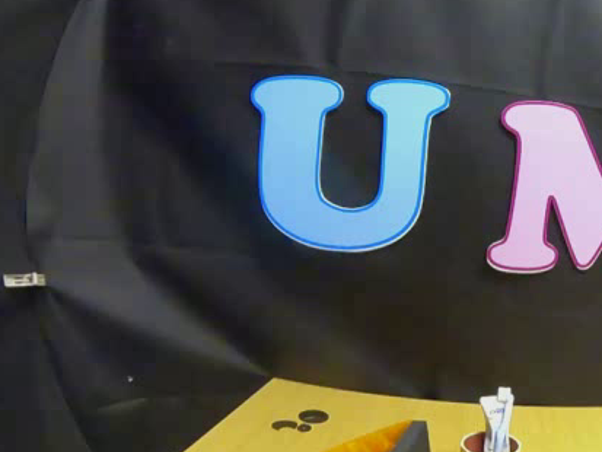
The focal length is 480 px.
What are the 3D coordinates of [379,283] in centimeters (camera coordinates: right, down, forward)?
(13.2, 11.0, 78.5)

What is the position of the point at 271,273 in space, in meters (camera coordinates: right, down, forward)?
(-0.056, 0.093, 0.848)

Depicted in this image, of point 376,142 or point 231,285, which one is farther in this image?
point 231,285

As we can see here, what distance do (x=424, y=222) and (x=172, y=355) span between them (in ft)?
1.86

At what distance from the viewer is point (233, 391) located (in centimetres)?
89.5

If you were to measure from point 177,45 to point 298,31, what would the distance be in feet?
0.94

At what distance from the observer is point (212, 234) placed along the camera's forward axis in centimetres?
86.5

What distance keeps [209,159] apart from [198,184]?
53 millimetres

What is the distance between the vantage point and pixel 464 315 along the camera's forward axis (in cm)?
74.1

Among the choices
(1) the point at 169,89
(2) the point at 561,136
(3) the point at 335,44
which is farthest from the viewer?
(1) the point at 169,89

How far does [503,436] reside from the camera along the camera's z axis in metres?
0.47

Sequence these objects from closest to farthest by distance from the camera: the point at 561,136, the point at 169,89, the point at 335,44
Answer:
the point at 561,136 → the point at 335,44 → the point at 169,89

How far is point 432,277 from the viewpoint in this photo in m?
0.75

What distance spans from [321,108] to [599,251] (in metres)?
0.54

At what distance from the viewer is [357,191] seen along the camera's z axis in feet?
2.48

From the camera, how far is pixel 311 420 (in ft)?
2.48

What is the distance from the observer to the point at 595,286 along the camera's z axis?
64.8 cm

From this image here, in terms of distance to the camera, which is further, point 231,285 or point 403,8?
point 231,285

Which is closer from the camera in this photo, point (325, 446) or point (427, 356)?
point (325, 446)

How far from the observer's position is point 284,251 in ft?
2.71

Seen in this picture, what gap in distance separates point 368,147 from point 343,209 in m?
0.12

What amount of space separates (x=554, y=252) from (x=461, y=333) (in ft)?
0.74

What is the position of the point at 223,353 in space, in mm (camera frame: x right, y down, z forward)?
(-173, 268, 896)
